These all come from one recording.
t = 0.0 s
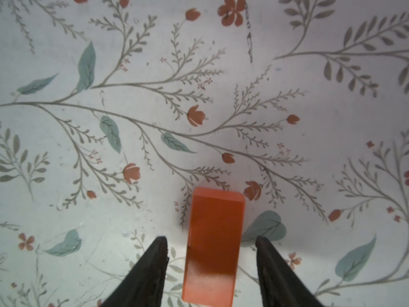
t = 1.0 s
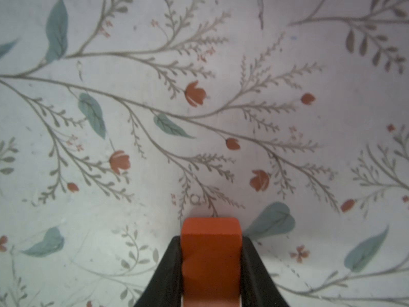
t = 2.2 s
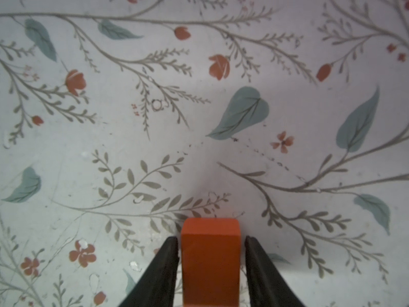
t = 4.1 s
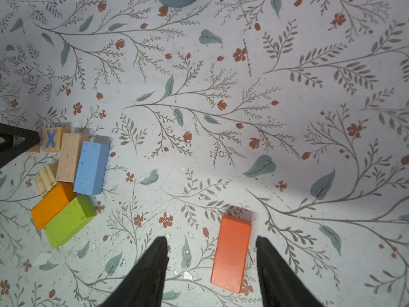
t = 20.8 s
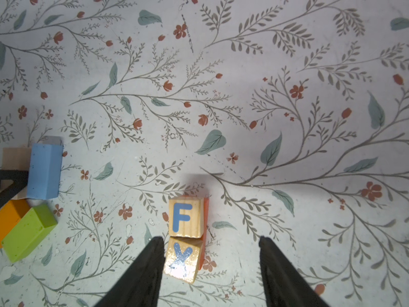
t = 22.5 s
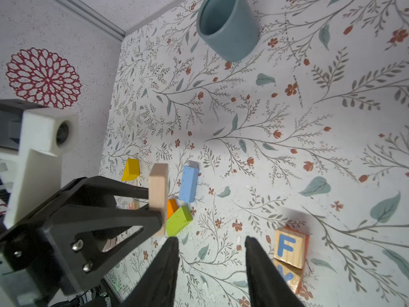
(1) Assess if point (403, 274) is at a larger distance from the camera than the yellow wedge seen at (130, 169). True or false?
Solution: false
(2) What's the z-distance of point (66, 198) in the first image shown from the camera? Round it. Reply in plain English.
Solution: The range from the camera to point (66, 198) in the first image shown is 12 centimetres.
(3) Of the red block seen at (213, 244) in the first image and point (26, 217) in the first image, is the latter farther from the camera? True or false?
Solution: true
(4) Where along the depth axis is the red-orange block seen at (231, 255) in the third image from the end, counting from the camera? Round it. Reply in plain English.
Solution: The distance from the camera to the red-orange block seen at (231, 255) in the third image from the end is 17 centimetres.
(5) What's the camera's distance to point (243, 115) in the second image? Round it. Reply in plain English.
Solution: Point (243, 115) in the second image sits 9 centimetres from the camera.
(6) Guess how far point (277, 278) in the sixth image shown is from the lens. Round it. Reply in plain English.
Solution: The camera sees point (277, 278) in the sixth image shown at a depth of 6 centimetres.
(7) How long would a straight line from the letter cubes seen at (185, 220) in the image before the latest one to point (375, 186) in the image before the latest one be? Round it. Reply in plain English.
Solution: The vector from the letter cubes seen at (185, 220) in the image before the latest one to point (375, 186) in the image before the latest one has a length of 17 centimetres.
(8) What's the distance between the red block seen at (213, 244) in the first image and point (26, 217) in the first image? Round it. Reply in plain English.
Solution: Measured point to point, the red block seen at (213, 244) in the first image and point (26, 217) in the first image are 13 centimetres apart.
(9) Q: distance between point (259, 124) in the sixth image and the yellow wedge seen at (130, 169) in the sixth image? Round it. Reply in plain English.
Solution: As the crow flies, point (259, 124) in the sixth image to the yellow wedge seen at (130, 169) in the sixth image is 34 centimetres.
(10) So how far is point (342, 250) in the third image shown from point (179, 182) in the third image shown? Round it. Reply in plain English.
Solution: Point (342, 250) in the third image shown and point (179, 182) in the third image shown sit about 10 centimetres from each other.
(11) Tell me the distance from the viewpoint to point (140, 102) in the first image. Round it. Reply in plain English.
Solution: The z-distance from the camera to point (140, 102) in the first image is 11 centimetres.
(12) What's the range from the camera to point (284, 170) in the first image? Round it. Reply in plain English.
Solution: Point (284, 170) in the first image appears at a camera distance of 10 centimetres.
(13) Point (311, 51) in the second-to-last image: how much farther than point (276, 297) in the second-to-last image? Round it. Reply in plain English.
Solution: Point (311, 51) in the second-to-last image is more remote from the camera than point (276, 297) in the second-to-last image by 9 centimetres.
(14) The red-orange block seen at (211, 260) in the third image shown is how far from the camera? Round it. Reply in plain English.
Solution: The red-orange block seen at (211, 260) in the third image shown has a depth from the camera of 9 centimetres.
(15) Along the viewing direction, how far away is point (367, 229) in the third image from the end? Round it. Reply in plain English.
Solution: The estimated depth of point (367, 229) in the third image from the end from the camera is 15 centimetres.
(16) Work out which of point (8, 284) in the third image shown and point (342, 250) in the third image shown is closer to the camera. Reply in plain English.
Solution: Looking at point (8, 284) in the third image shown and point (342, 250) in the third image shown, what sits nearer the lens is point (342, 250) in the third image shown.
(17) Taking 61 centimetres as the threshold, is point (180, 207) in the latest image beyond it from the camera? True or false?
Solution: false
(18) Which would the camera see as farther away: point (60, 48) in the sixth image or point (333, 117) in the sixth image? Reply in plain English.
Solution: Of point (60, 48) in the sixth image and point (333, 117) in the sixth image, the one farther from the camera is point (60, 48) in the sixth image.
